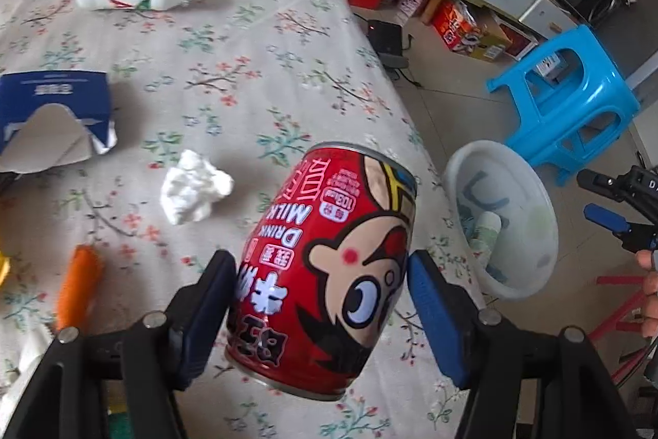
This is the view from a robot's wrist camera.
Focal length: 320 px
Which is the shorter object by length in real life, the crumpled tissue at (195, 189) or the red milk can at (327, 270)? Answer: crumpled tissue
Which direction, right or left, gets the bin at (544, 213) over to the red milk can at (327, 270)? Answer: left
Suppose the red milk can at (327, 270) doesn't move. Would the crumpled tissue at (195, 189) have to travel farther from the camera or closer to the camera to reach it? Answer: closer
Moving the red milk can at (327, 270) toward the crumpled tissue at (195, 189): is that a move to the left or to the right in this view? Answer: left
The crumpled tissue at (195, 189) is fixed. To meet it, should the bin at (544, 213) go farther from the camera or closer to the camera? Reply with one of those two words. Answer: closer
